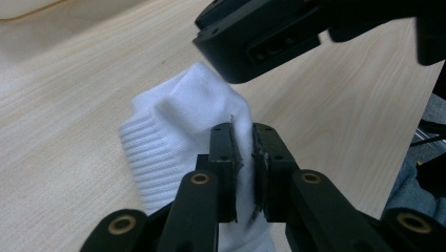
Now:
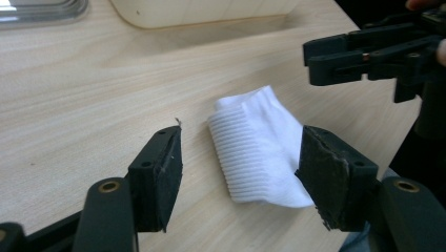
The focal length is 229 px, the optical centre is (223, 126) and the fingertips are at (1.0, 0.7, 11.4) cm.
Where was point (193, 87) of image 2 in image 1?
[102, 90]
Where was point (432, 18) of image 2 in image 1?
out of view
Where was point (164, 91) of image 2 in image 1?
[55, 111]
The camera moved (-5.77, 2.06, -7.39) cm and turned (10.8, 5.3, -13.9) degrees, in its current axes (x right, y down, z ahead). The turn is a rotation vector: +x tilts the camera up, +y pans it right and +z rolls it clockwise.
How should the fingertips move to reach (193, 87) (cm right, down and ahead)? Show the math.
Match in image 1: (102, 90)
Lens distortion: small
Corrected for the turn = (102, 90) rotated by (-10.8, -5.3, 13.9) degrees = (85, 101)
Shift in x = 85 - 193 = -108 px
Pixels from centre = 85 - 223 = -138 px
Depth = (focal length · move right - pixels from centre · move ahead) / shift = (229 · (-5.77) - (-138) · (-7.39)) / (-108) = (-1321.33 - 1019.82) / (-108) = -2341.15 / (-108) = 21.7 cm
Right of the camera = (x - centre x) · depth / focal length = (193 - 223) · 21.7 / 229 = -2.8 cm
Down from the camera = (y - centre y) · depth / focal length = (87 - 126) · 21.7 / 229 = -3.7 cm
From the fingertips = (right, down, depth) - fingertips = (-2.8, -3.7, 21.7) - (1.0, 0.7, 11.4) = (-3.8, -4.4, 10.3) cm
Between the fingers? no
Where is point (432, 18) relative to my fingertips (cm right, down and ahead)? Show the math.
Match in image 1: out of view, so can't triangulate
Estimated depth ≈ 17.6 cm
Right of the camera ≈ 16.2 cm
Down from the camera ≈ -8.4 cm
From the fingertips = (right, down, depth) - fingertips = (16.2, -8.4, 17.6) - (1.0, 0.7, 11.4) = (15.2, -9.1, 6.2) cm
Between the fingers? no
